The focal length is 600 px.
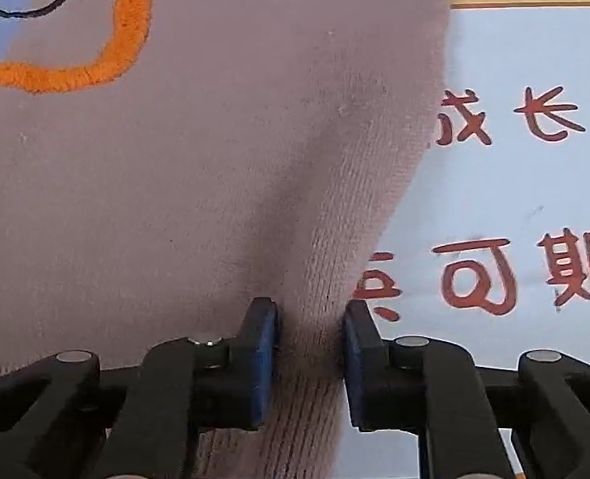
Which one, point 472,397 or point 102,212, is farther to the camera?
point 102,212

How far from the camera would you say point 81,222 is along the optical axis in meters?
0.190

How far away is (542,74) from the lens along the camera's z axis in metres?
0.212

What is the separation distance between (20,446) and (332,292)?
0.305ft

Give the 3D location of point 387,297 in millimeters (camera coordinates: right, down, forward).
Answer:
(27, 17, 174)

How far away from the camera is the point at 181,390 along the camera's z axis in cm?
8.2

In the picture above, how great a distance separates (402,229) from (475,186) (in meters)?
0.029

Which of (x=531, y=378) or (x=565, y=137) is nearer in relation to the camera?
(x=531, y=378)

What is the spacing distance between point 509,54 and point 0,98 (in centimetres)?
20.6

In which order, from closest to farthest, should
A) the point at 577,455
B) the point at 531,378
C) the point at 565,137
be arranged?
the point at 577,455, the point at 531,378, the point at 565,137

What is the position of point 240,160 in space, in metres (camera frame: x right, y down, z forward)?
(-0.018, -0.026, 0.196)

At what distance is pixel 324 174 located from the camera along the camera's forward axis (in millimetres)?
184

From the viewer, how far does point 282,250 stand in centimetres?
16.9

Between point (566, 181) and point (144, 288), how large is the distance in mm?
139

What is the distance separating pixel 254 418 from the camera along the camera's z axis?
3.66 inches

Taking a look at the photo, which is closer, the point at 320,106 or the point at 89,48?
the point at 320,106

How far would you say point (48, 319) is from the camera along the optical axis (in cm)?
16.2

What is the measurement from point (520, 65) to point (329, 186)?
3.94 inches

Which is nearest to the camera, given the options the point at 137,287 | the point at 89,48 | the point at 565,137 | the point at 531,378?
the point at 531,378

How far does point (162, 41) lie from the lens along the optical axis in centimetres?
22.8

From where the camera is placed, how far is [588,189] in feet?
0.606

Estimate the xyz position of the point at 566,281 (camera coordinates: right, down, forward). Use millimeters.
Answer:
(82, 14, 170)

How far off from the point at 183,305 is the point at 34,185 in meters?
0.078
